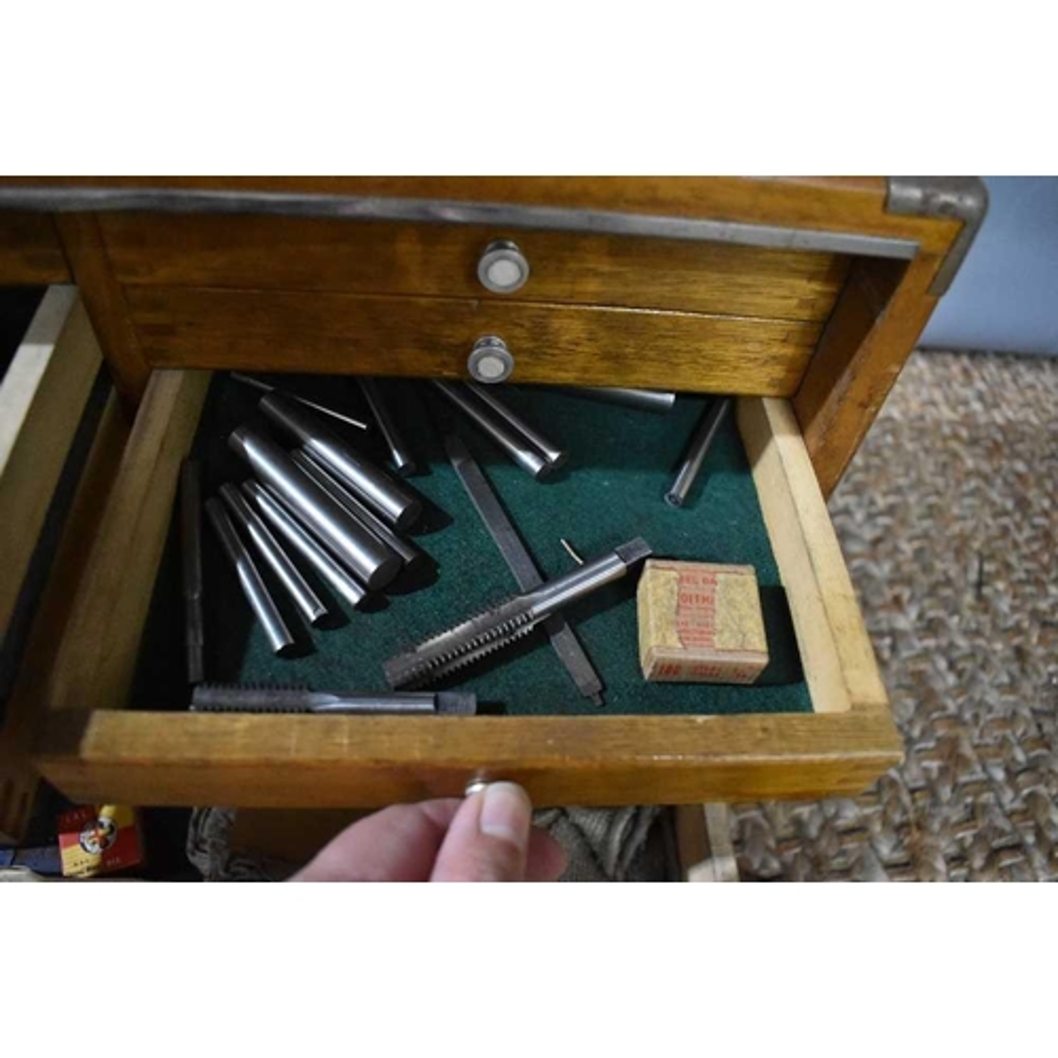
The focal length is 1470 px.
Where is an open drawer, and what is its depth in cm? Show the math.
Position in the image: (483, 745)
Edge pixels: (51, 676), (883, 688)
Apparent span = √((883 − 51)² + (688 − 676)²) = 832 px
Real span ≈ 24.4 cm
Depth = focal length × real span / apparent span = 1470 × 24.4 / 832 = 43.1 cm
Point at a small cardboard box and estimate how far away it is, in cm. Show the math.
Position in the image: (701, 623)
Edge pixels: (640, 582), (764, 665)
Apparent span = √((764 − 640)² + (665 − 582)²) = 149 px
Real span ≈ 4.7 cm
Depth = focal length × real span / apparent span = 1470 × 4.7 / 149 = 46.4 cm
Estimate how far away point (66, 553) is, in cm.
47.5
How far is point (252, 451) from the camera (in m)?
0.51
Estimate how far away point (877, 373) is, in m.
0.48
